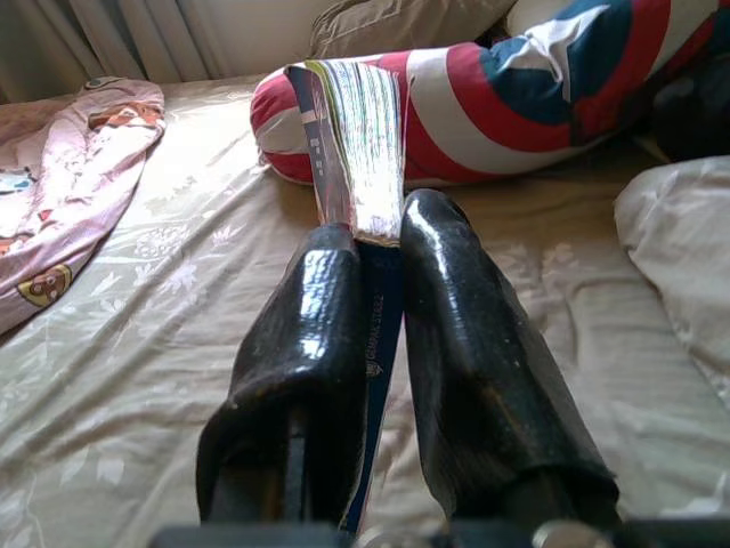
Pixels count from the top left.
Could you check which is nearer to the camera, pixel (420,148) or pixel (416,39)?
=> pixel (420,148)
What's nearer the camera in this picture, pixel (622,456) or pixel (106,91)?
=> pixel (622,456)
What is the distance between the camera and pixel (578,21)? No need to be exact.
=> 60 centimeters
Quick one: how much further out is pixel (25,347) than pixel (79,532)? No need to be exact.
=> 18 centimeters
